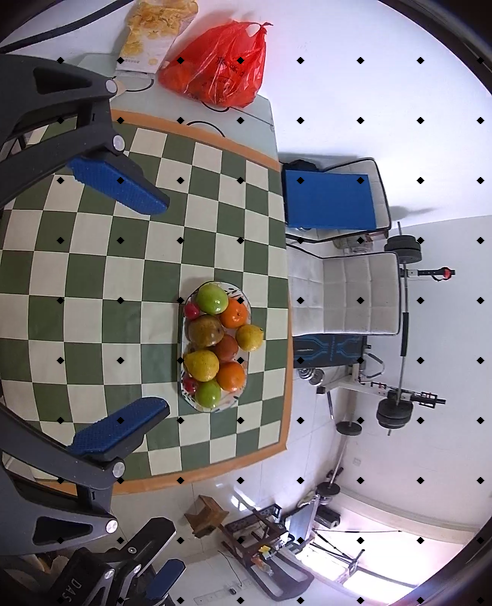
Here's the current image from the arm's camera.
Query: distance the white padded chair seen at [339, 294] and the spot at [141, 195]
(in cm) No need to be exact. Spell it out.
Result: one hundred seventeen centimetres
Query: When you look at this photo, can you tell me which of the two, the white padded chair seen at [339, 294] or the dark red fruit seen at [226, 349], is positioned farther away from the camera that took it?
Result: the white padded chair
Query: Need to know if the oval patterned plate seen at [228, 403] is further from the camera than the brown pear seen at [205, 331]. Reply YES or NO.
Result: YES
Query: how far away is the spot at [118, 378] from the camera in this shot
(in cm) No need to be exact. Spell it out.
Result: thirty-eight centimetres
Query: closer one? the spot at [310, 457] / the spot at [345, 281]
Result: the spot at [345, 281]
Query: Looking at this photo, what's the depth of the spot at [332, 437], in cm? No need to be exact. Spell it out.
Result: two hundred six centimetres
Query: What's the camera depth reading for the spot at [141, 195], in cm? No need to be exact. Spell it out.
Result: nine centimetres
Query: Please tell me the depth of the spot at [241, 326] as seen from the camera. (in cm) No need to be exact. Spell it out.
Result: forty-eight centimetres
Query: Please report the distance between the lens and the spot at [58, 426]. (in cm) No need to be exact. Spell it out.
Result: thirty centimetres
